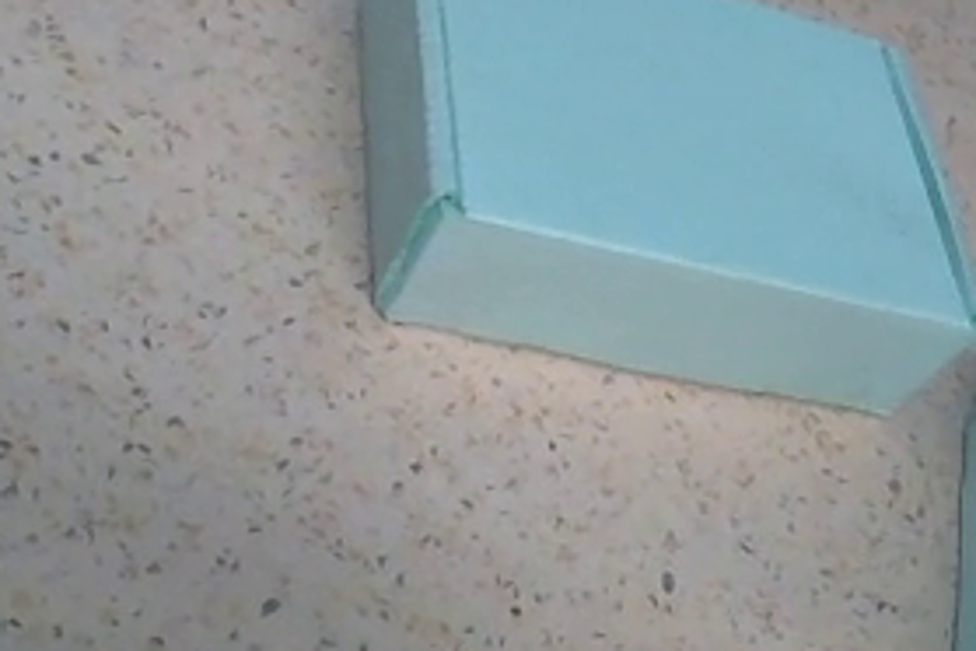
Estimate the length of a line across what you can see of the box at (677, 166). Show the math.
Physical size ≈ 15.9 cm
Opposite edges: (365, 100), (957, 226)
Size in pixels = sqrt((957 - 365)^2 + (226 - 100)^2) = 605 px
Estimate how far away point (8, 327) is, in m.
0.277
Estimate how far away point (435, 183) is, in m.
0.291
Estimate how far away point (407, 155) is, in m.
0.309
